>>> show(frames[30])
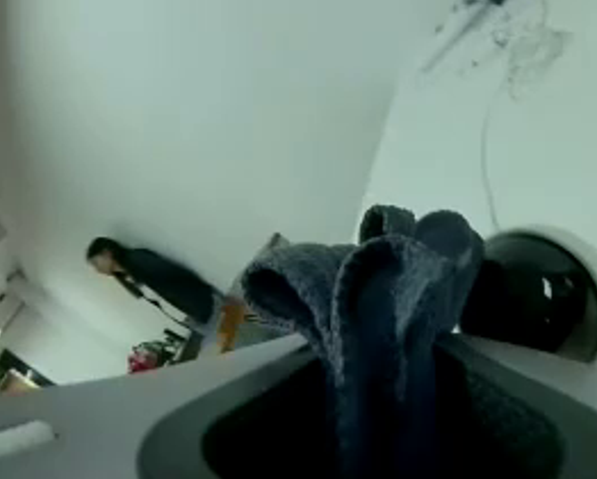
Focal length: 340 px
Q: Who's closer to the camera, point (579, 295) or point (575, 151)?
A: point (579, 295)
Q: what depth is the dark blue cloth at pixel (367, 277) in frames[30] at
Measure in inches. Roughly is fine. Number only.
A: 4
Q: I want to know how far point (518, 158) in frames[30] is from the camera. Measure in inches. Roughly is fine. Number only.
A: 11
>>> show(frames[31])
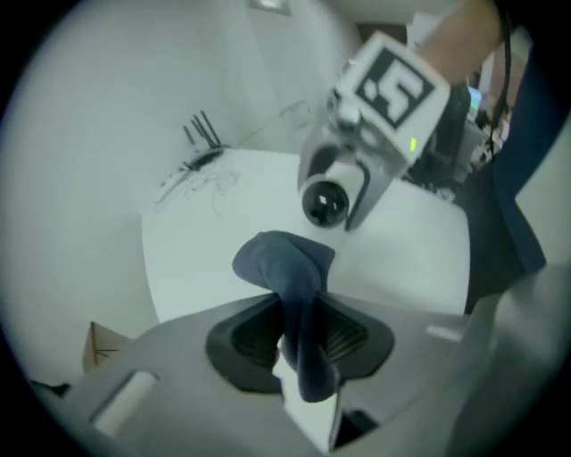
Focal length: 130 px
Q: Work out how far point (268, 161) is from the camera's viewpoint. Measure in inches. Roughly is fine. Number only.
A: 17
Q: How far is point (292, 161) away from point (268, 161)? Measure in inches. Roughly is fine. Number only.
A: 3
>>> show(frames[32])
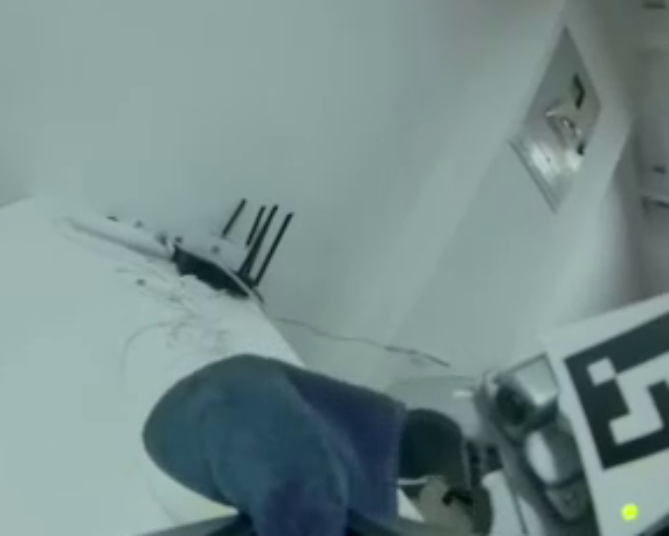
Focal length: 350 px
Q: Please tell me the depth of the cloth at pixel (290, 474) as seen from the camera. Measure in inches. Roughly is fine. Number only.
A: 3
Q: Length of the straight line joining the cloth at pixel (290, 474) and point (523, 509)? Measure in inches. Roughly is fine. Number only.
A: 4
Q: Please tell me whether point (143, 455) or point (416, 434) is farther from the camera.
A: point (143, 455)
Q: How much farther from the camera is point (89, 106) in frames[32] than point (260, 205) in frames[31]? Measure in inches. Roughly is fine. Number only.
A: 15
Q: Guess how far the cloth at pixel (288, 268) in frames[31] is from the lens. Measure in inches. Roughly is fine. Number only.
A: 4
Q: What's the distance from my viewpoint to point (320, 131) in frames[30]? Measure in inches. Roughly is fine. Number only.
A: 46
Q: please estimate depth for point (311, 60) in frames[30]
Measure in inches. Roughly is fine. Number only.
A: 38
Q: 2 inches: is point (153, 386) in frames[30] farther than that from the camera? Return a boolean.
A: true
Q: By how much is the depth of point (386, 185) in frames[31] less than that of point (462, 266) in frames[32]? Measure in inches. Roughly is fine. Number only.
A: 42
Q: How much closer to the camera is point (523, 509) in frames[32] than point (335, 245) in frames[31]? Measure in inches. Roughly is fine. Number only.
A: 4
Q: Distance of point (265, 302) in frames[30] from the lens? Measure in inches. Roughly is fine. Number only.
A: 4
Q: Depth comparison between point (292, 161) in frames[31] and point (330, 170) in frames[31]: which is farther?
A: point (292, 161) in frames[31]
